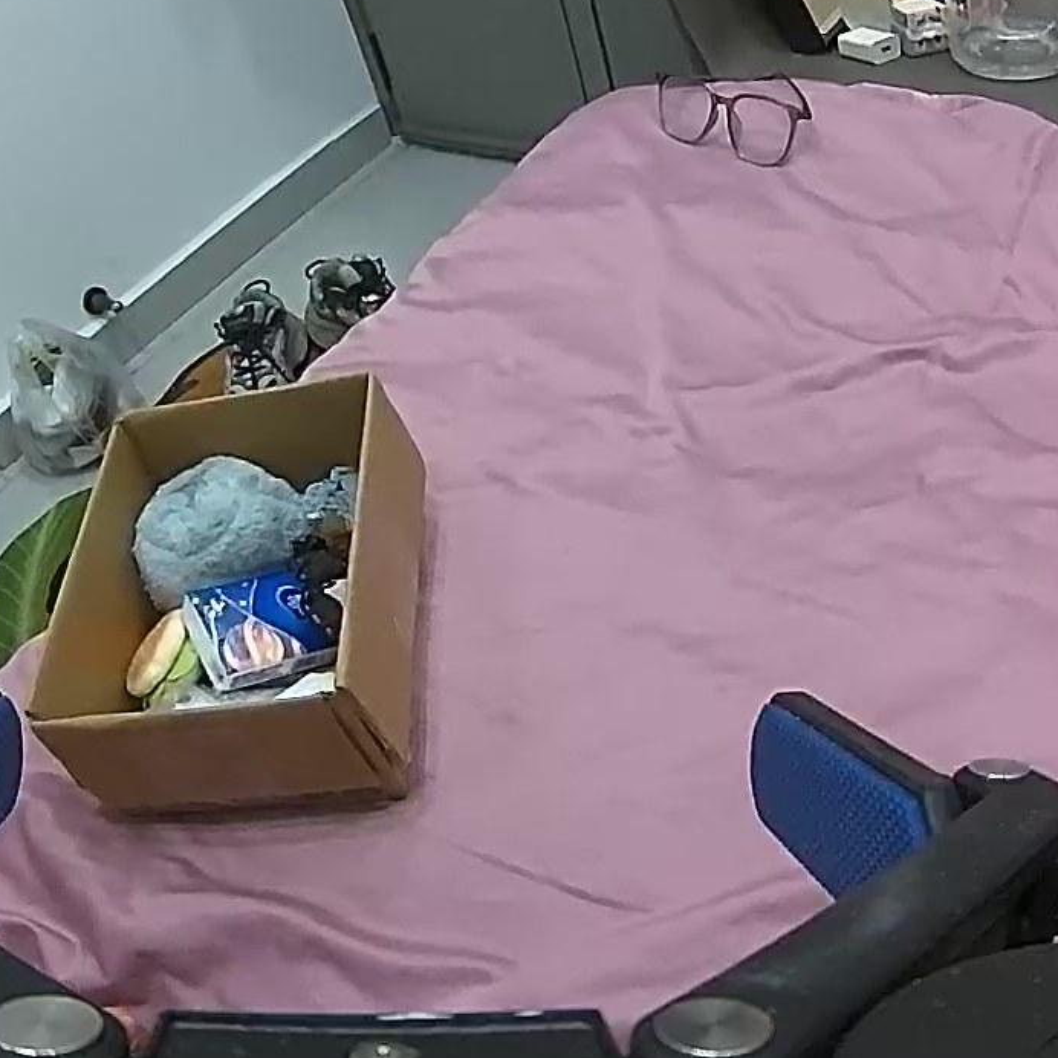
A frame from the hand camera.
Input: Hey, how wide's the cardboard box located at [344, 742]? No need to be exact.
Output: around 18 centimetres
Input: Camera-to-pink bed sheet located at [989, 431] range? No need to be exact.
Output: around 53 centimetres
